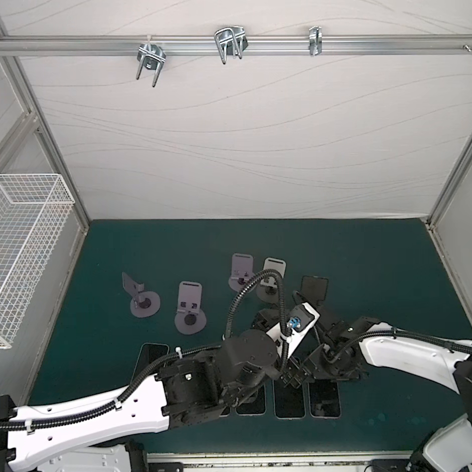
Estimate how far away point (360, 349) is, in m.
0.636
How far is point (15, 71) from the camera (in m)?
0.861
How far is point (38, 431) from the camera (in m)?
0.423
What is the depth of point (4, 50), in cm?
80.7
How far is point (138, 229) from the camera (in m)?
1.222
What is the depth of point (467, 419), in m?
0.488
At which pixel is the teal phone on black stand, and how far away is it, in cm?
(288, 407), 85.0 cm
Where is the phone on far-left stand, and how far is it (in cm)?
(257, 407), 84.2 cm
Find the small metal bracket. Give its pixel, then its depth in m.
(315, 43), 0.800 m
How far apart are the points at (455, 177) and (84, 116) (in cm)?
108.7
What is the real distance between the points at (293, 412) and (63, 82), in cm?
96.9
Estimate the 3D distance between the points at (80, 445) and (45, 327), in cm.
69.6
